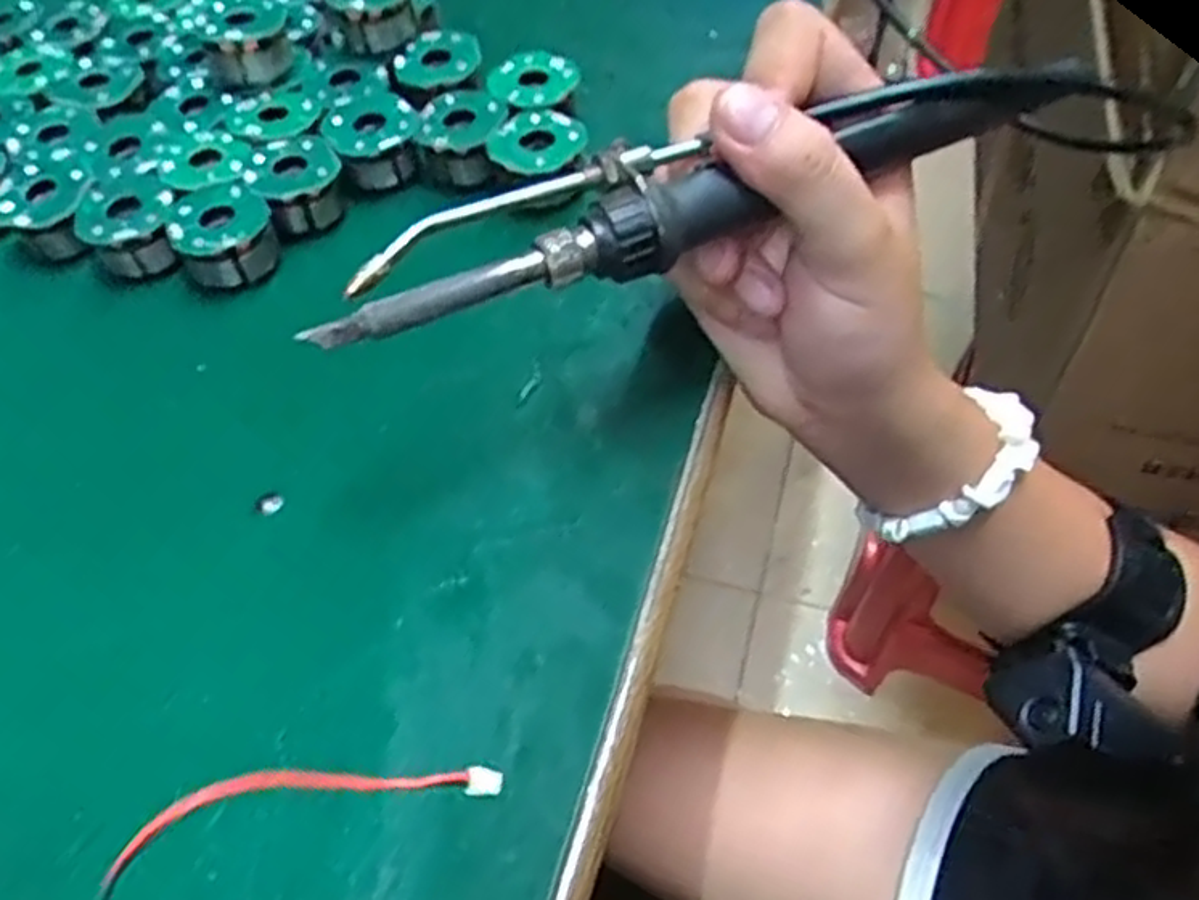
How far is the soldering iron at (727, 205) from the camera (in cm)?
23.5
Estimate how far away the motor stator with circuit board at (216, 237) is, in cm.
32.1
